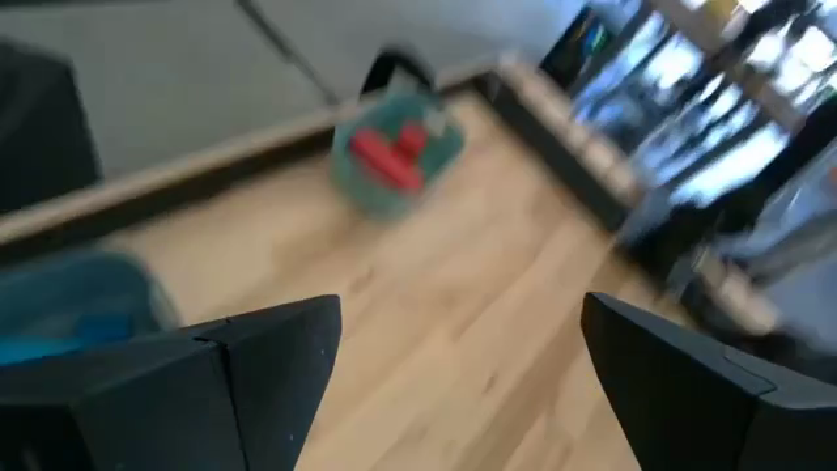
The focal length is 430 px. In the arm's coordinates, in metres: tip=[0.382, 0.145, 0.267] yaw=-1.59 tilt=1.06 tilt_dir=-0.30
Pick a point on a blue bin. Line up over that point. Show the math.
Blue bin: pixel (72, 308)
Spot straight below the gripper: (272, 467)
Error right in the image ≈ -0.156 m
Error up in the image ≈ 0.086 m
Image right, in the arm's axes = (cos(yaw), sin(yaw)) = (cos(-1.59), sin(-1.59)) = (-0.019, -1.000)
Image up, in the arm's axes = (-sin(yaw), cos(yaw)) = (1.000, -0.019)
Move = error right × image right + error up × image up = -0.156 × (-0.019, -1.000) + 0.086 × (1.000, -0.019) = (0.089, 0.154) m
Target = tip + move = (0.382, 0.145) + (0.089, 0.154) = (0.471, 0.299) m
Distance to move = √(0.089² + 0.154²) = 0.178 m
Lined up to begin with (within 0.02 m)? 0.178 ≥ 0.02, so no
